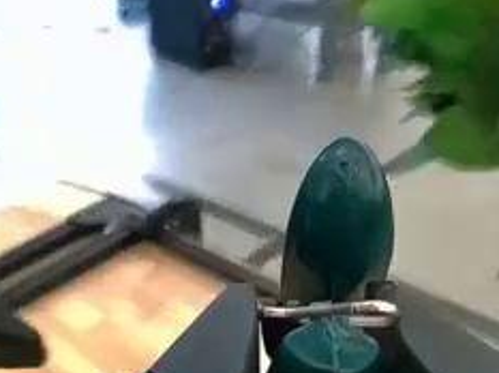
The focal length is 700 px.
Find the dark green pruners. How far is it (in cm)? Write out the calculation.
Position in the image: (335, 249)
Edge pixels: (290, 219), (392, 219)
Apparent span = 392 - 290 = 102 px
Real span ~ 1.5 cm
Depth = focal length * real span / apparent span = 700 * 1.5 / 102 = 10.3 cm
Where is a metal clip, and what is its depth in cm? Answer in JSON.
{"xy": [328, 311], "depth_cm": 9.9}
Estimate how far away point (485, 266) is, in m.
2.187
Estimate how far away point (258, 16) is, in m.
3.809
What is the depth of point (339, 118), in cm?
315.5
